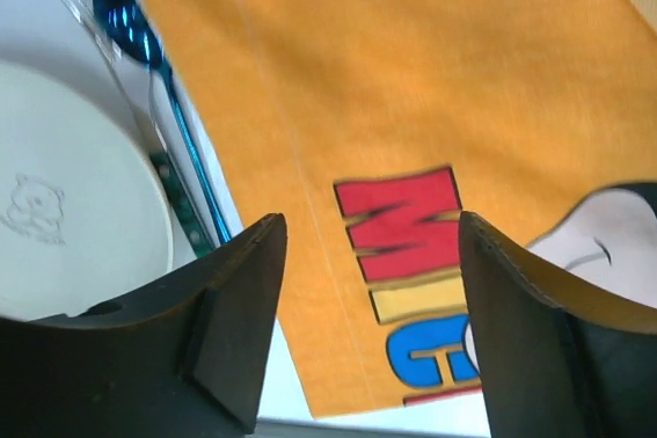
Please identify which of the spoon seen at (118, 13) and the white plate seen at (81, 234) is closest to the gripper fingertips.
spoon
